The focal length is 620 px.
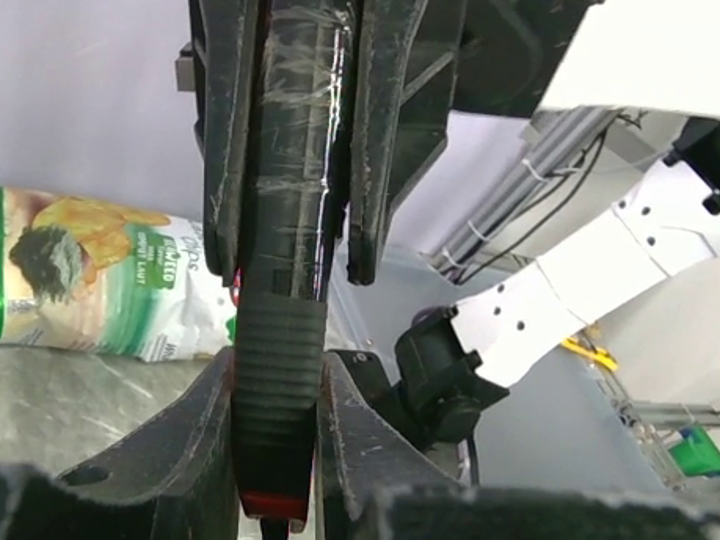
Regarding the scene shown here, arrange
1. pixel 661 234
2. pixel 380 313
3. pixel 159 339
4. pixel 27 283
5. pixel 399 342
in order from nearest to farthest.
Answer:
pixel 27 283
pixel 661 234
pixel 159 339
pixel 399 342
pixel 380 313

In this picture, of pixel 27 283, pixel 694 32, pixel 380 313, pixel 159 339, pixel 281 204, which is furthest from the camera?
pixel 380 313

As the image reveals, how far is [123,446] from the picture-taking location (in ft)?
0.273

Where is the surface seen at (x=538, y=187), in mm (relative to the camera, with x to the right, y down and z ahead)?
(223, -103, 795)

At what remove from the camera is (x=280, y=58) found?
109 mm

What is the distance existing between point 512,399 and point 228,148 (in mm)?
709

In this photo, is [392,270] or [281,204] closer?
[281,204]

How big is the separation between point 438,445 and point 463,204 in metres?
0.398

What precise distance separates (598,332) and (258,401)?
1.006 meters

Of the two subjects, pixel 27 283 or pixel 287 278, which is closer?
pixel 287 278

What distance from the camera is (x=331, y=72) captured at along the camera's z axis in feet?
0.359

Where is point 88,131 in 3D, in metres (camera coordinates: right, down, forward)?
(-0.248, -0.127, 0.544)

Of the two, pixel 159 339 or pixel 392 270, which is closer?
pixel 159 339

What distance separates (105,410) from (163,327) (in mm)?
75

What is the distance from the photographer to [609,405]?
895 mm

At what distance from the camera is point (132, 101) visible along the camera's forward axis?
540 mm

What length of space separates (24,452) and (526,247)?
0.846m

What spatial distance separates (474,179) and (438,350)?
379 millimetres

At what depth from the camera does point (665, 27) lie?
28.8 centimetres

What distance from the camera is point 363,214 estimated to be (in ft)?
0.346

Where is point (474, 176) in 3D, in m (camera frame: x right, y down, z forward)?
(0.147, -0.120, 0.816)

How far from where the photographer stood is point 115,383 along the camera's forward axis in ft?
1.496

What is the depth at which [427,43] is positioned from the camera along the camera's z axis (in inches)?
6.06
